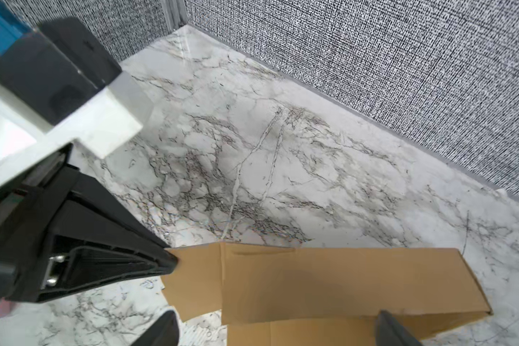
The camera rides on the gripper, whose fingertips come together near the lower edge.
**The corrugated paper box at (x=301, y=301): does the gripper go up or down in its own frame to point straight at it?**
down

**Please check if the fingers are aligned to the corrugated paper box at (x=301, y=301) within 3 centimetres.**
No.

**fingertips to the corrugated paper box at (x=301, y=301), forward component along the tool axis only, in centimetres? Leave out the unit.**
5.2

